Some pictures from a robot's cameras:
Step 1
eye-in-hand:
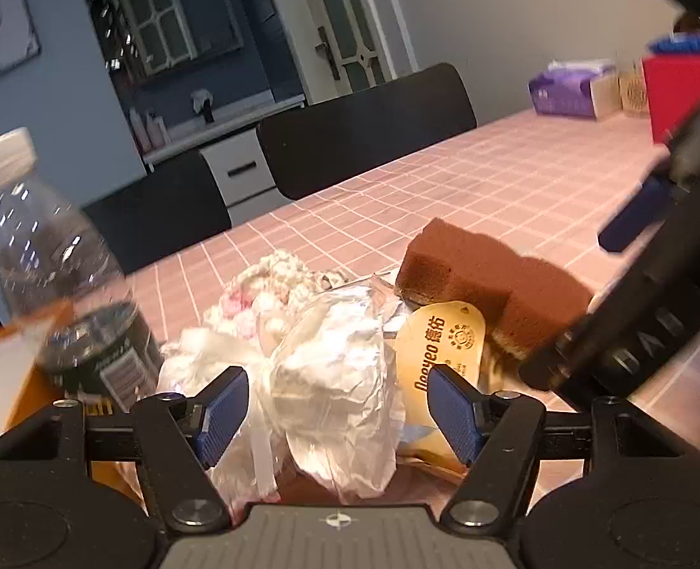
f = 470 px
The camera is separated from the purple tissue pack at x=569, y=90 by 27 inches.
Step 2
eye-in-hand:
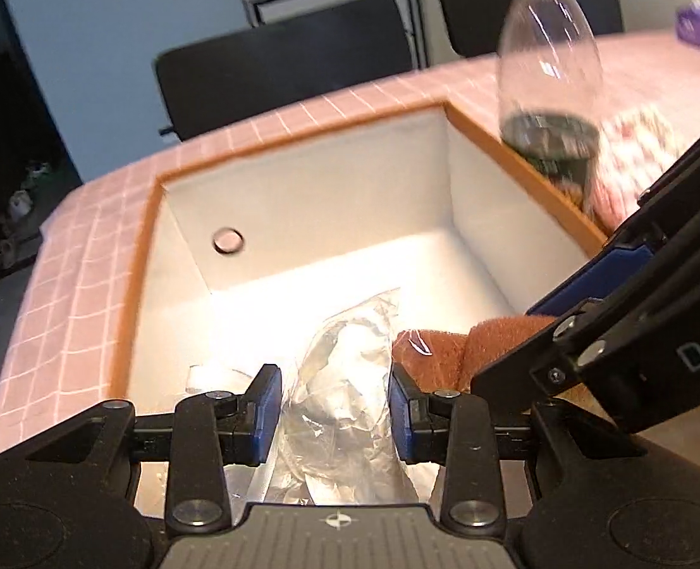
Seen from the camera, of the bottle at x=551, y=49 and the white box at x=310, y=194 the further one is the white box.
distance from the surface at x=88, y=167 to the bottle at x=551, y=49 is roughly 77 inches
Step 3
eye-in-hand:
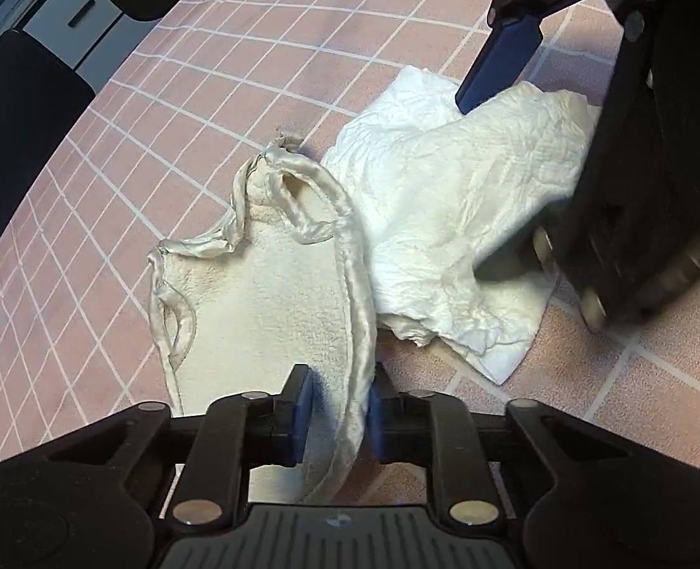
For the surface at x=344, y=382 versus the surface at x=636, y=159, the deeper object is the surface at x=344, y=382.
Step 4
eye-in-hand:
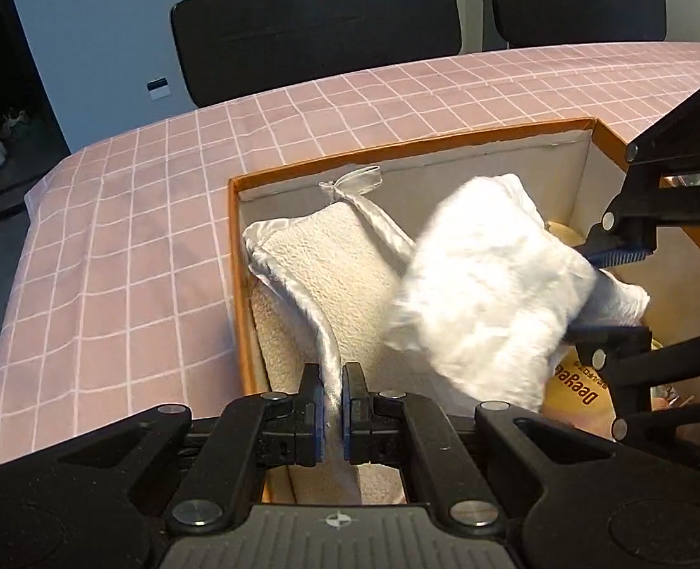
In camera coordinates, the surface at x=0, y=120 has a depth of 84 inches.
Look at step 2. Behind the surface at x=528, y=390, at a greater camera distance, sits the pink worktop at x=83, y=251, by 14 inches.
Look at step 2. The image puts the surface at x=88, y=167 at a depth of 67 inches.
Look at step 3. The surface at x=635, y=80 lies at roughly 3 inches from the camera.
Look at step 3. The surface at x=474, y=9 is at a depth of 8 inches.
